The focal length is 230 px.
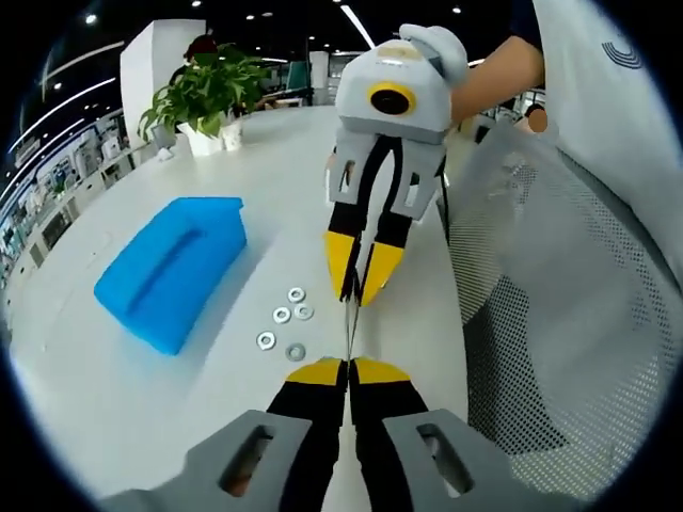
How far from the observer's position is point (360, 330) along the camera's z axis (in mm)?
169

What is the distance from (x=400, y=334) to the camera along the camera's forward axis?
0.166m

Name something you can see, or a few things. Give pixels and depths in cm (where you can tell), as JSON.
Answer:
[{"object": "mesh chair", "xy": [555, 321]}, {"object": "potted plant", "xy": [204, 96]}, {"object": "blue container", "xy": [161, 321], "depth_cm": 12.2}, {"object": "tweezers", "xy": [349, 332], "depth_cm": 16.7}]

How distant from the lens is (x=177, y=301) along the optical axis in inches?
5.55

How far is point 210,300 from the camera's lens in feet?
0.601

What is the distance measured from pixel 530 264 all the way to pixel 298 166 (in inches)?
16.32

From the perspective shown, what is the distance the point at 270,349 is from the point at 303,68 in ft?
6.356

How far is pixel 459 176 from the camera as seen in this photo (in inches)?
11.97

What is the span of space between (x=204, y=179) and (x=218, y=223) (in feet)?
1.027

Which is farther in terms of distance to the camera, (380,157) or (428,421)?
(380,157)

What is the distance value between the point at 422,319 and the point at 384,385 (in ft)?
0.349

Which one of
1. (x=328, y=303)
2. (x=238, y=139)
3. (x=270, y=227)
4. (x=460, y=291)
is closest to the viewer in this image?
(x=328, y=303)

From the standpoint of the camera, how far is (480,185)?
0.257 meters

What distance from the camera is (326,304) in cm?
18.6

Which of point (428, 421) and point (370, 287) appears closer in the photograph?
point (428, 421)

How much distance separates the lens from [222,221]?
190 millimetres

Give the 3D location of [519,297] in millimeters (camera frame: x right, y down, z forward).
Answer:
(172, 38, 174)

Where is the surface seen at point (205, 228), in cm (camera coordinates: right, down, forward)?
(-18.1, -3.8, 24.9)
